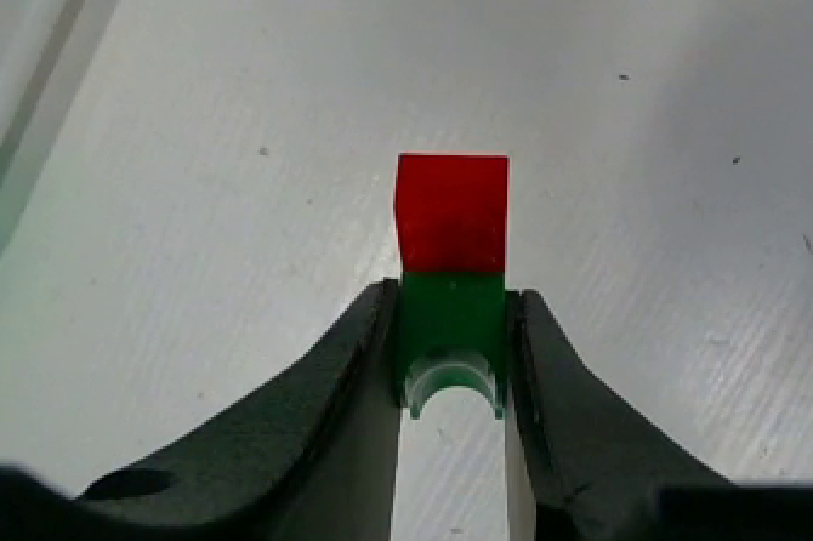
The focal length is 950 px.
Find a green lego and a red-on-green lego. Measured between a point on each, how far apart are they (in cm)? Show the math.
Green lego: pixel (450, 331), depth ≈ 12.0 cm
Red-on-green lego: pixel (450, 197), depth ≈ 13.7 cm
Difference across the image ≈ 1.7 cm
Depth difference = 13.7 − 12.0 = 1.7 cm
Total distance = √(difference across the image² + depth difference²) = √(1.7² + 1.7²) = 2.4 cm
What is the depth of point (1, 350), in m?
0.339
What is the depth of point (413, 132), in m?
0.312
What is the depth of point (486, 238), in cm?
14.0
